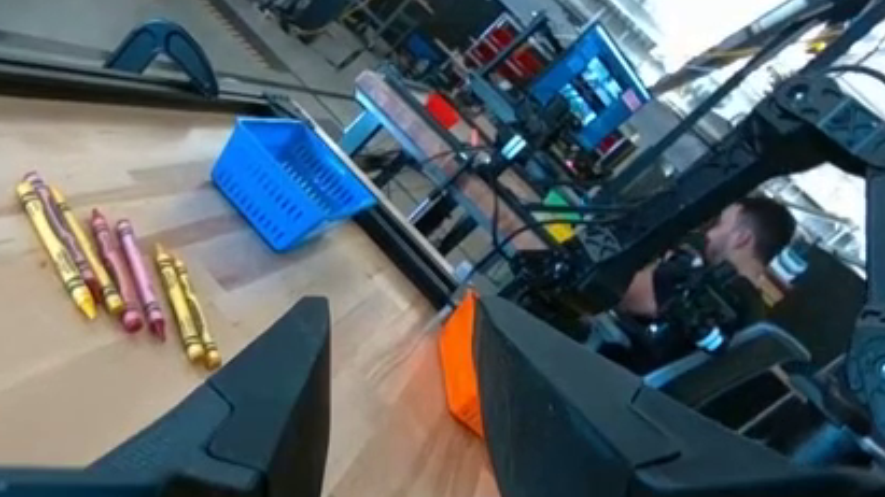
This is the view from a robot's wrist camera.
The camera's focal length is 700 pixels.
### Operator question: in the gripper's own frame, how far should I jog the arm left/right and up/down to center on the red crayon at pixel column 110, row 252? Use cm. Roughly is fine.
left by 15cm and down by 10cm

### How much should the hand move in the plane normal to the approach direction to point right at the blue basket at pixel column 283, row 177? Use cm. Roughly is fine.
left by 6cm and down by 11cm

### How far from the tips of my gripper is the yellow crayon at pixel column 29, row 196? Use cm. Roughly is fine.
33cm

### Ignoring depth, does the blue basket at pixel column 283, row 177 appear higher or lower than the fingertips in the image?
higher

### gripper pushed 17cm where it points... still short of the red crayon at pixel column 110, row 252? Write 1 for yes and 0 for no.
1

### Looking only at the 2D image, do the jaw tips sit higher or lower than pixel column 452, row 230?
lower

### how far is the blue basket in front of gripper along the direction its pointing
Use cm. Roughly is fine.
43cm

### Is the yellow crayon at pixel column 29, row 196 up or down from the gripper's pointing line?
down

